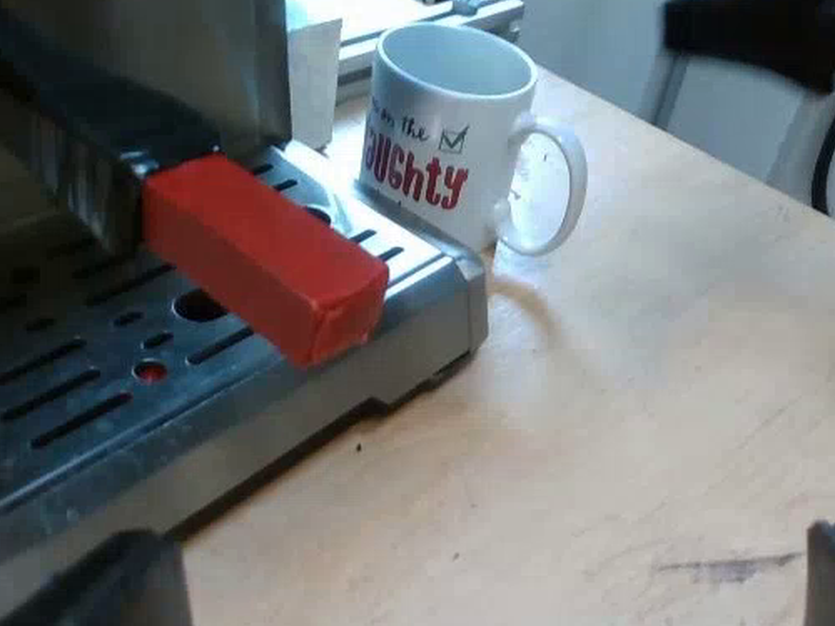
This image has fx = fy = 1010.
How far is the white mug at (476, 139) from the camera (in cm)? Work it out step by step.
Real span ≈ 10.7 cm
Opposite edges: (367, 125), (584, 153)
Span in pixels = √((584 − 367)² + (153 − 125)²) = 219 px
Depth = focal length × real span / span in pixels = 1010 × 10.7 / 219 = 49.3 cm
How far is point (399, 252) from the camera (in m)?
0.429
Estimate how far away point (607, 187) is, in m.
0.630
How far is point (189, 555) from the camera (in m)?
0.363
